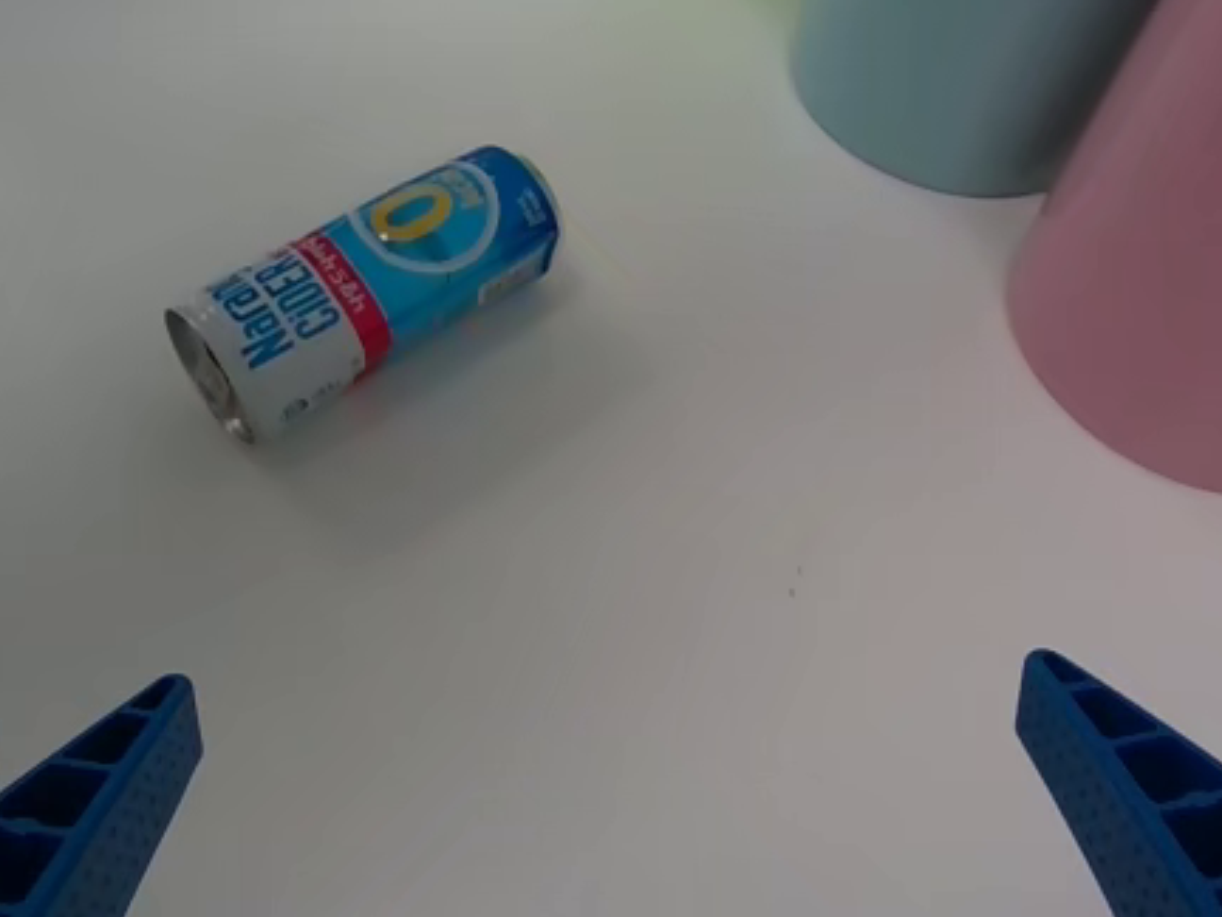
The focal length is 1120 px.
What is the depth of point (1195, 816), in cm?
11.1
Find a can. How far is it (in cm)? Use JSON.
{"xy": [363, 292], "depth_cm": 36.0}
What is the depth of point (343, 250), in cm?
36.3
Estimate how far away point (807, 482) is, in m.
0.394
